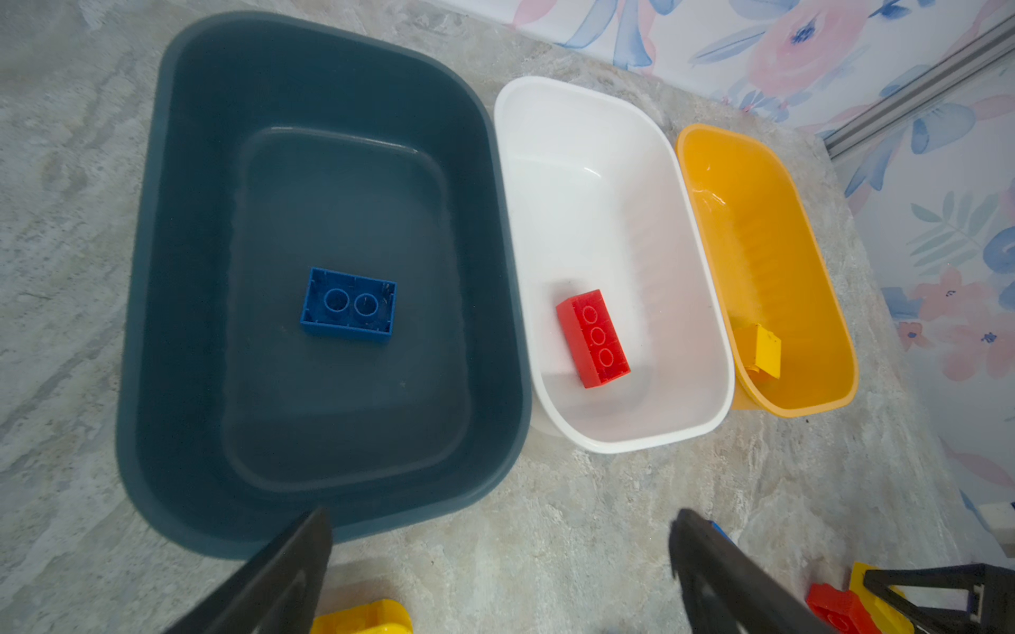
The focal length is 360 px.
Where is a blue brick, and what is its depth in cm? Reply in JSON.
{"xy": [350, 302], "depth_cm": 21.1}
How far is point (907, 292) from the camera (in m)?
0.543
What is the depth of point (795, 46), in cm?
44.9
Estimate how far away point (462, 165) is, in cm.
25.1
